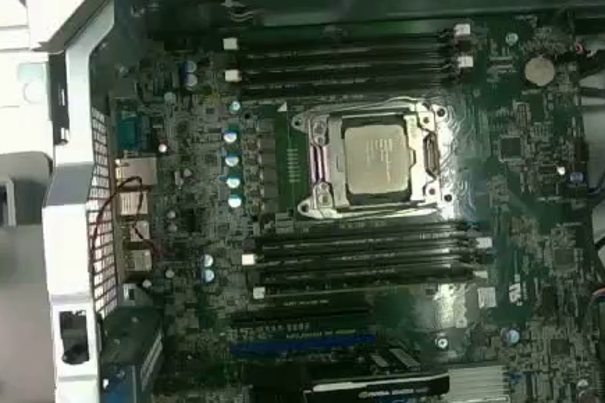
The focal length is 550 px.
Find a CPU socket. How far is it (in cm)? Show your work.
Pixel: (376, 150)
Opposite edges: (309, 162), (438, 154)
Size in the image = sqrt((438 - 309)^2 + (162 - 154)^2) = 129 px
True size: about 8.4 cm
Distance = focal length * true size / size in the image = 550 * 8.4 / 129 = 35.8 cm
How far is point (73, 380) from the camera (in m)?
0.202
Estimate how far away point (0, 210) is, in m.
0.354
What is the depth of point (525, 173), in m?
0.361
